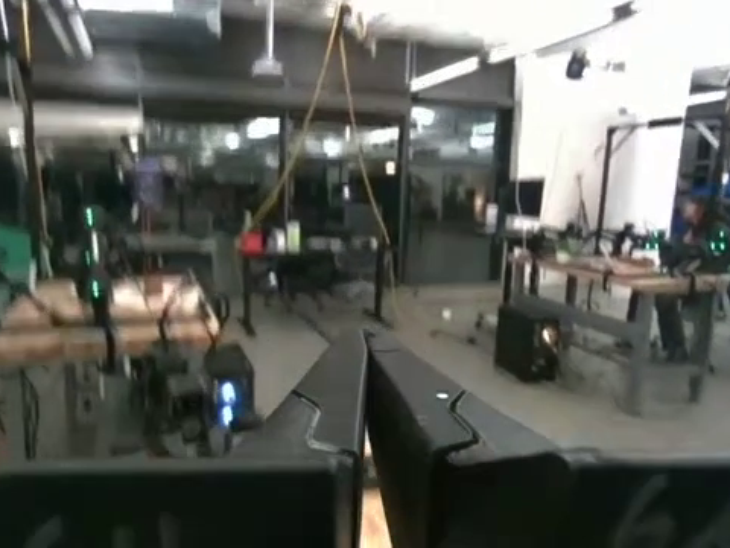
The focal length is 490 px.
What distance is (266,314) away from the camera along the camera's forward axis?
5.211m

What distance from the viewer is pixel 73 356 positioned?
4.933 ft

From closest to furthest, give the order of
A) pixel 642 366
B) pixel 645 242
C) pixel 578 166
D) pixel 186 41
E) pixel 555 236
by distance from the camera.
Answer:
pixel 642 366, pixel 645 242, pixel 555 236, pixel 186 41, pixel 578 166

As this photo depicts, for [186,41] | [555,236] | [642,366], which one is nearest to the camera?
[642,366]

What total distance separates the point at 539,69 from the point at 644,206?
170.1 centimetres

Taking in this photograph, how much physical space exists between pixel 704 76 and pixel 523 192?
1.735m

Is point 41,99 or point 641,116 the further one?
point 641,116

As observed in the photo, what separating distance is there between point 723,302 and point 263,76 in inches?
166.59

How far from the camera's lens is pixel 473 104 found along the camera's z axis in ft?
18.578

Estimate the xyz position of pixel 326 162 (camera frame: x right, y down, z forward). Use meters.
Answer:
(-0.419, -1.183, 5.216)

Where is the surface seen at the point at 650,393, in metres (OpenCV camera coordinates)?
(1.900, 0.799, 3.469)

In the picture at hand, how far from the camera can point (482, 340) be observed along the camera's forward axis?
459.2 cm

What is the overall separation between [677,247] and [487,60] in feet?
9.130

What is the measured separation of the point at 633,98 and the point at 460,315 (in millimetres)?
2577

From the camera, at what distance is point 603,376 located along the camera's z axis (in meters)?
3.689

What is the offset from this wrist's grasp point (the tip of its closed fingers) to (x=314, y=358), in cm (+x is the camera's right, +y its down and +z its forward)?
(-42.2, 66.4, 389.5)

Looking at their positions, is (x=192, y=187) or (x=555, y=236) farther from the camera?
(x=192, y=187)

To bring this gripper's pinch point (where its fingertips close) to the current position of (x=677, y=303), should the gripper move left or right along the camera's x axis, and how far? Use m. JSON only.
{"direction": "right", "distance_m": 2.029}

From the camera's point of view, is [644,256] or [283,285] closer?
[644,256]

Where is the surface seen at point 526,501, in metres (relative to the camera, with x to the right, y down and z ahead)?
(0.013, 0.018, 0.040)

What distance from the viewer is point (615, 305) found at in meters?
3.647

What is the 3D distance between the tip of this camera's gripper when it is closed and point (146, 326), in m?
1.763

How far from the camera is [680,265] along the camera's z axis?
341.5 centimetres

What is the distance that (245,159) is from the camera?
4.927 meters

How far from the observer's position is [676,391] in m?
3.527

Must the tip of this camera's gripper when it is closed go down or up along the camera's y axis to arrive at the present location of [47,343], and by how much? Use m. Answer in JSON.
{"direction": "down", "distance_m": 0.201}

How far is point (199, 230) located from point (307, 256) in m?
1.122
